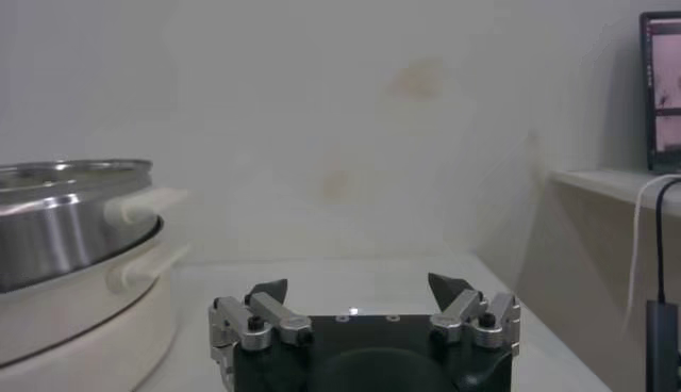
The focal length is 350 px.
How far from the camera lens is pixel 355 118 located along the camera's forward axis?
2.065ft

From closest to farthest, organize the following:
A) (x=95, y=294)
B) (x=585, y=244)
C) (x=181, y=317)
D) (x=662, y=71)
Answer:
1. (x=95, y=294)
2. (x=181, y=317)
3. (x=662, y=71)
4. (x=585, y=244)

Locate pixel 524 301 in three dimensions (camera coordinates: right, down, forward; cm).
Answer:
(36.8, 20.8, 71.9)

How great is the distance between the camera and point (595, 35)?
0.599m

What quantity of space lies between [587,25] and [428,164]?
353mm

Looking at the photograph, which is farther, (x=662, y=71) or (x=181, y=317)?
(x=662, y=71)

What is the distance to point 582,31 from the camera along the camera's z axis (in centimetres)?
59.8

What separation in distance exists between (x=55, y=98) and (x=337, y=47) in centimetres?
50.9

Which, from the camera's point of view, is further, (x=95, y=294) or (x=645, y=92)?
(x=645, y=92)

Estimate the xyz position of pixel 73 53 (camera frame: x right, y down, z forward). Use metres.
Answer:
(-0.468, -0.253, 0.605)

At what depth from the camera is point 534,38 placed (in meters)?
0.600

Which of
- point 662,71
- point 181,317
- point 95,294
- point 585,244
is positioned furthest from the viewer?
point 585,244

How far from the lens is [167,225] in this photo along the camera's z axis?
2.195ft

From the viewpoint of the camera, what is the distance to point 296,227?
676mm

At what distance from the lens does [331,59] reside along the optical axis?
0.605m

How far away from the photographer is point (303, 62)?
1.990 ft

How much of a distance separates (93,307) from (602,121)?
0.797m

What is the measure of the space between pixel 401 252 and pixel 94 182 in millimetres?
522

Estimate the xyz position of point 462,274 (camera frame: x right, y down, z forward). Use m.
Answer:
(0.203, 0.127, 0.606)

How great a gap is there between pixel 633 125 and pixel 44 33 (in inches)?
41.28

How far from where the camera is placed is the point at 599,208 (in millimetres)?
649

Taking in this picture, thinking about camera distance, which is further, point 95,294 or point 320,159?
point 320,159
